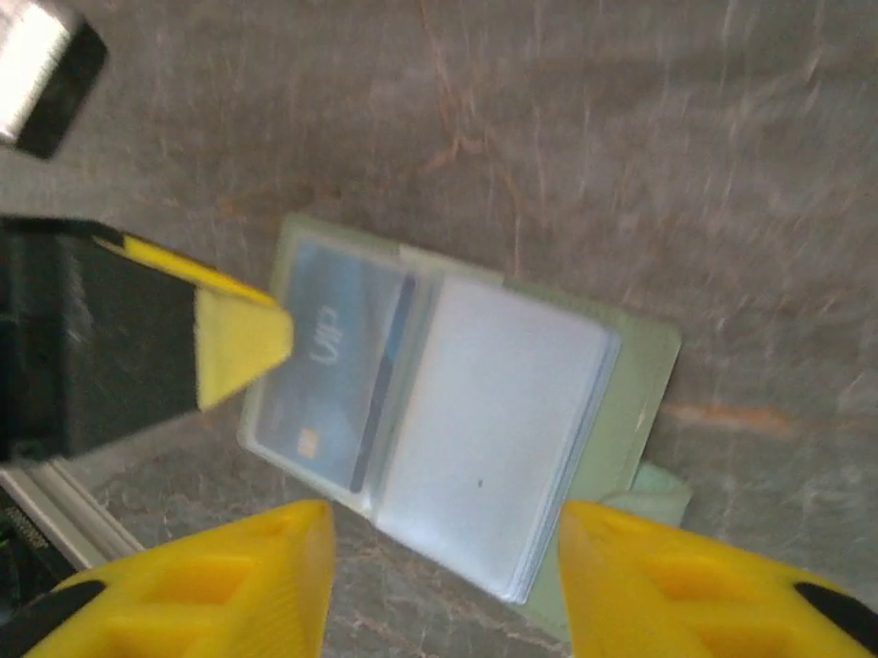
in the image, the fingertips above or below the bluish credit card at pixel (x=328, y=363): Below.
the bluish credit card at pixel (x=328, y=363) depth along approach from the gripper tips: 11.1 cm.
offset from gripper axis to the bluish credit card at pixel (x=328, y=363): 4.5 cm left, 3.2 cm down.
